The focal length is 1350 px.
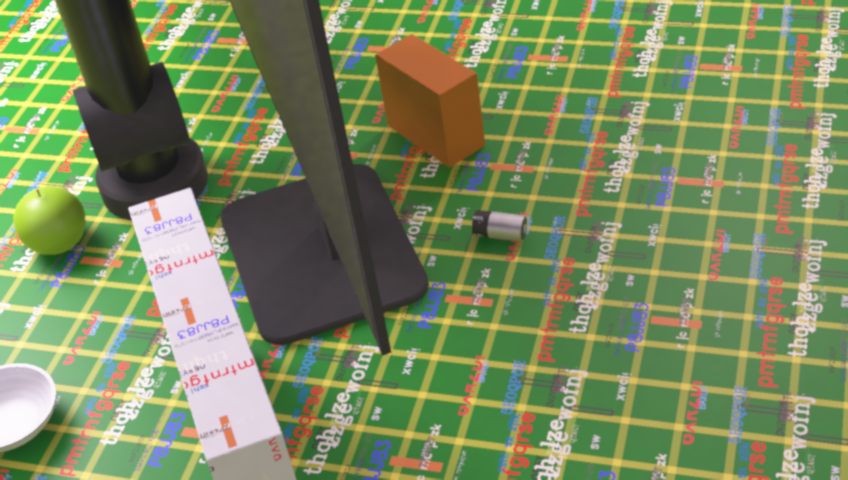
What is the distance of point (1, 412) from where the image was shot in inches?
49.08

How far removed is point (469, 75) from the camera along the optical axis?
1.38 meters

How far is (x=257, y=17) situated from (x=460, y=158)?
12.85 inches

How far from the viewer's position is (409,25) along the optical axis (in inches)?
64.31

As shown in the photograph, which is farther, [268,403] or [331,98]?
[268,403]

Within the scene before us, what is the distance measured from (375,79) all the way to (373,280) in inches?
23.65

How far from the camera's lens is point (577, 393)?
1.19 meters

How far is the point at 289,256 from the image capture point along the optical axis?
1.34 m

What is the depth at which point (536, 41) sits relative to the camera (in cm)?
157.7

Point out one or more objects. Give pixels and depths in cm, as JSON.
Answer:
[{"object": "monitor", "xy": [286, 217], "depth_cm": 138.8}, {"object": "box", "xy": [209, 343], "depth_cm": 100.4}]

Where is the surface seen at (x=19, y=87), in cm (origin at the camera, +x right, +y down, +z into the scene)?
(-49.1, -18.5, 163.9)

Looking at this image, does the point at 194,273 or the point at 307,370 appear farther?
the point at 307,370

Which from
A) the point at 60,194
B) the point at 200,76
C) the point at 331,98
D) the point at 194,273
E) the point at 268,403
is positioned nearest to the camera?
the point at 331,98

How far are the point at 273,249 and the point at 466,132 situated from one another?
23.9 cm

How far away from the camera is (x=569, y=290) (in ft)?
4.19

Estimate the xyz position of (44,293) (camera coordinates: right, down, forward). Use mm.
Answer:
(-383, 54, 1364)

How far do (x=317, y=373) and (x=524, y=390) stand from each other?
0.19 m

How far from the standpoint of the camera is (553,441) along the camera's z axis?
3.773 ft
